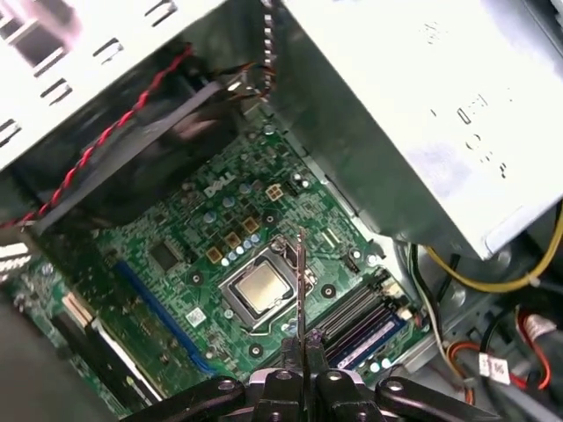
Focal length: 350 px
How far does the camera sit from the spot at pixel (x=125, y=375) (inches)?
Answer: About 8.1in from the camera.
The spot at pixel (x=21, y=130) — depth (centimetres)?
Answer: It's 11.6cm away.
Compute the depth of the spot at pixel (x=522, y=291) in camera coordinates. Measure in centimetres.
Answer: 27.6cm from the camera.
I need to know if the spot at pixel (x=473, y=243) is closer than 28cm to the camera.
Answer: yes
